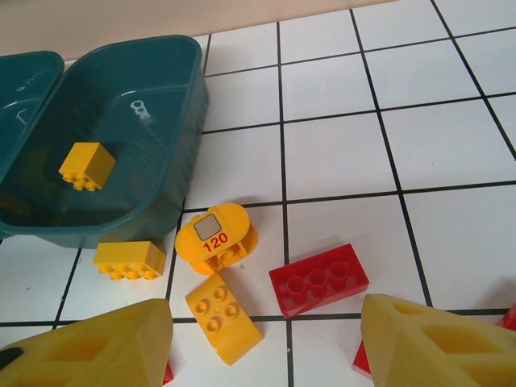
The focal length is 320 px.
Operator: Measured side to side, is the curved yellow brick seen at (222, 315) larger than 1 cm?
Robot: Yes
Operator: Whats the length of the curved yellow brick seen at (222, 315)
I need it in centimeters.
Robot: 6.0 cm
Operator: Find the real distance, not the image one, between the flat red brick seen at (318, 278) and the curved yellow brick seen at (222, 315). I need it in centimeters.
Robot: 7.4 cm
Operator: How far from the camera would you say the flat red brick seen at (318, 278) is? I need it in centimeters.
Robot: 22.5 cm
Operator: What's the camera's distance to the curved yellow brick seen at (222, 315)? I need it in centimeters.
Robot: 22.8 cm
